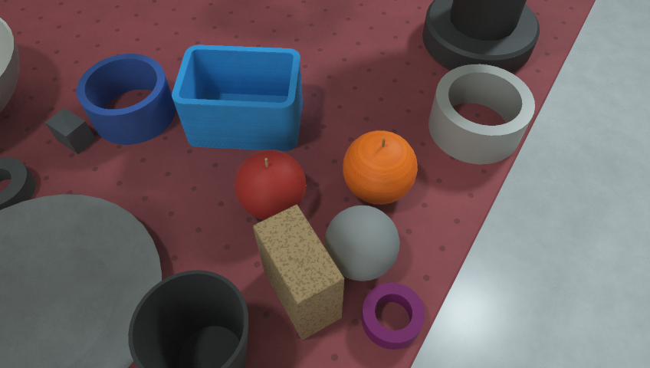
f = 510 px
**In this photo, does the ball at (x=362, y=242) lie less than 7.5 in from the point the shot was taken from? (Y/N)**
N

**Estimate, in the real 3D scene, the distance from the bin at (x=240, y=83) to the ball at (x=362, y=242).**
About 10.4 in.

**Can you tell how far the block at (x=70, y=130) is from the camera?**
It's roughly 20.8 in from the lens.

